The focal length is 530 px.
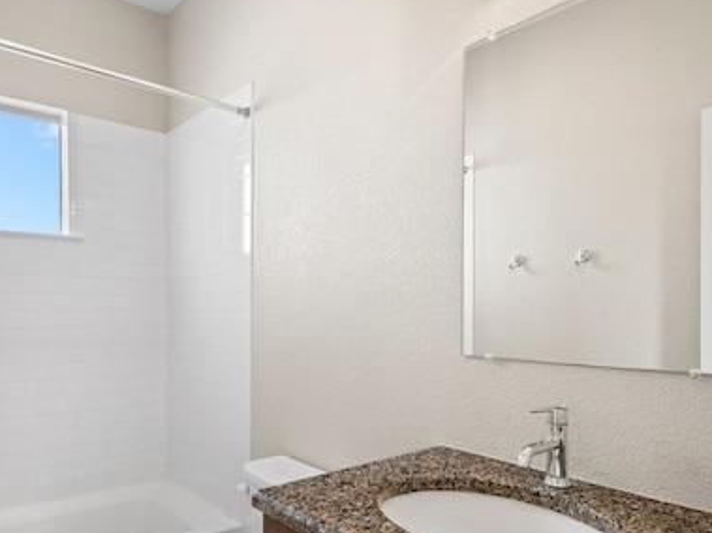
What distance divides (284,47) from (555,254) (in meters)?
1.36

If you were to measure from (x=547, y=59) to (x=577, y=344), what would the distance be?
0.64m

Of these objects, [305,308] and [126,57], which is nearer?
[305,308]

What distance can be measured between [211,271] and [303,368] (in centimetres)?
81

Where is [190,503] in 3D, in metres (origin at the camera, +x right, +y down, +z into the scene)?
(-0.80, 1.15, 2.41)

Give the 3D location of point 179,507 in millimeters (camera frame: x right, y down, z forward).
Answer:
(-846, 1155, 2380)

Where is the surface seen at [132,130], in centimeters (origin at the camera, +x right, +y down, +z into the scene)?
(-117, -70, 273)

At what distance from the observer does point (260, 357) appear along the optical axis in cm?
208

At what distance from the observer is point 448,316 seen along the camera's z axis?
144 cm

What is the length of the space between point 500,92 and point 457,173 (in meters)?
0.21

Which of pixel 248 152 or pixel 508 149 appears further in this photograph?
pixel 248 152

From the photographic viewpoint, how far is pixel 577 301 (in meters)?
1.21

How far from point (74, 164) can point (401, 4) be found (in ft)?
5.77

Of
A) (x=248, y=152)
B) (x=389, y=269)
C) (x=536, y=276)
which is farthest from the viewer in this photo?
(x=248, y=152)

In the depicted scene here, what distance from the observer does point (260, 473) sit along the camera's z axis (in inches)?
67.9

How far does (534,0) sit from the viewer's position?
53.0 inches

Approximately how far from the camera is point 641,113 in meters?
1.15

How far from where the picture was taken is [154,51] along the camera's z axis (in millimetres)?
2873

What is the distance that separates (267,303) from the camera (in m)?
2.07

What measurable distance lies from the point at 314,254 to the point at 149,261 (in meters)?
1.28

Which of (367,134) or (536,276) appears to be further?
(367,134)

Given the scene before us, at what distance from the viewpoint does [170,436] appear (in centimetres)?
270

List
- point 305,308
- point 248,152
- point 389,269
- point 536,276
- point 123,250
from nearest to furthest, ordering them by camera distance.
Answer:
point 536,276, point 389,269, point 305,308, point 248,152, point 123,250
